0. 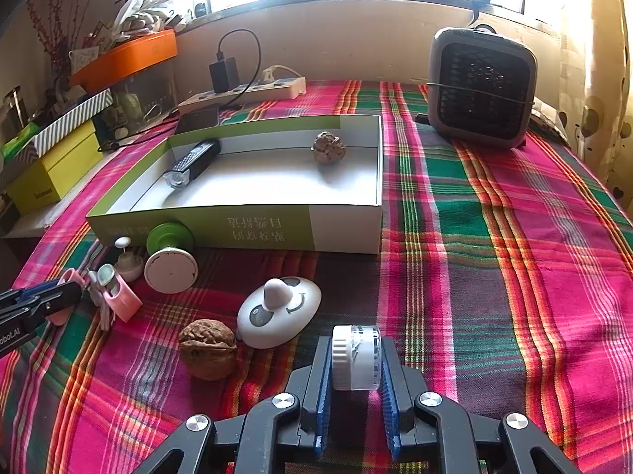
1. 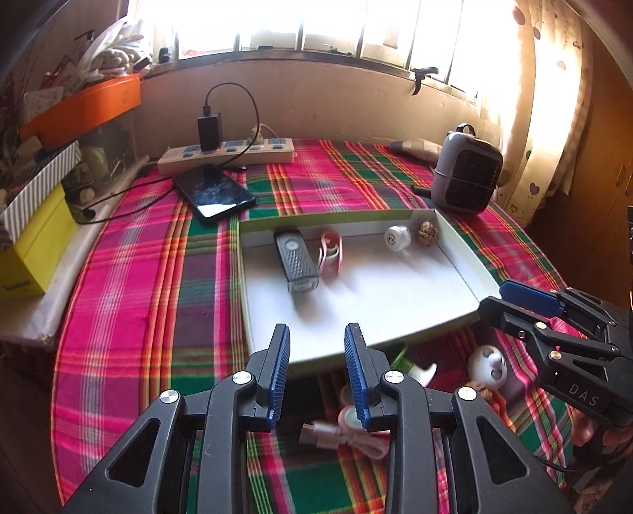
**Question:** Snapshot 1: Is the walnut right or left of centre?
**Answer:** right

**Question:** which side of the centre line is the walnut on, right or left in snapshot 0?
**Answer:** left

